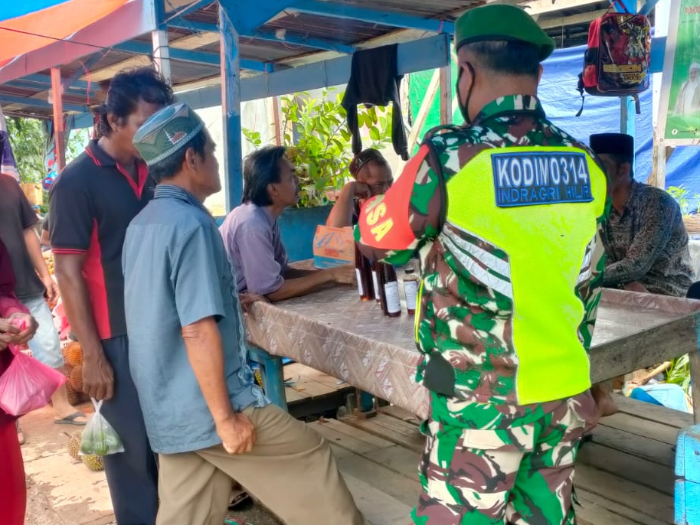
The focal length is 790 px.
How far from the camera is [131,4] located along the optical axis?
516cm

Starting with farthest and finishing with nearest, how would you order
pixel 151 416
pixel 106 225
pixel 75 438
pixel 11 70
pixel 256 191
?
pixel 11 70, pixel 75 438, pixel 256 191, pixel 106 225, pixel 151 416

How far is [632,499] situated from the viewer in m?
3.50

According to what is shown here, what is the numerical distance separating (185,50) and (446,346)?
251 inches

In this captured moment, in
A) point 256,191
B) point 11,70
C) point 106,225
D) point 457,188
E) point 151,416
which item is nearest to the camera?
point 457,188

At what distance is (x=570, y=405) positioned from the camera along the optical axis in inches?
84.8

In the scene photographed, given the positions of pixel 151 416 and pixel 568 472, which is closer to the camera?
pixel 568 472

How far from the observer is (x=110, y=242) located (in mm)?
3314

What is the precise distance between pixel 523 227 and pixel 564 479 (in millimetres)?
751

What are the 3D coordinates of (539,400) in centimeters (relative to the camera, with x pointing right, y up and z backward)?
(48, -35, -200)

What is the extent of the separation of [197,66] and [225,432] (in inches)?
282

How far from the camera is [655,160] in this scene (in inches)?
205

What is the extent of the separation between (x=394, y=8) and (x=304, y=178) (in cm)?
168

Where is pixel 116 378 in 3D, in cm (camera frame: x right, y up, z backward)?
(-99, -49, -335)

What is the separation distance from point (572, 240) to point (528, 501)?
0.74m

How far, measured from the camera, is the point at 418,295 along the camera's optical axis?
218cm

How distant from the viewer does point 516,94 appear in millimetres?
2083

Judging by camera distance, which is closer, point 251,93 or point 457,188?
point 457,188

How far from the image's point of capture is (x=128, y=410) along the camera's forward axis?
334 centimetres

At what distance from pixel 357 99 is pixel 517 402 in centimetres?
507

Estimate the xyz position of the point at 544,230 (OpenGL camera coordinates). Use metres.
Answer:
(0.49, 0.08, -1.98)

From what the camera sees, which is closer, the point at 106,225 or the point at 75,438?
the point at 106,225

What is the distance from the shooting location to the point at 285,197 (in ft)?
13.3
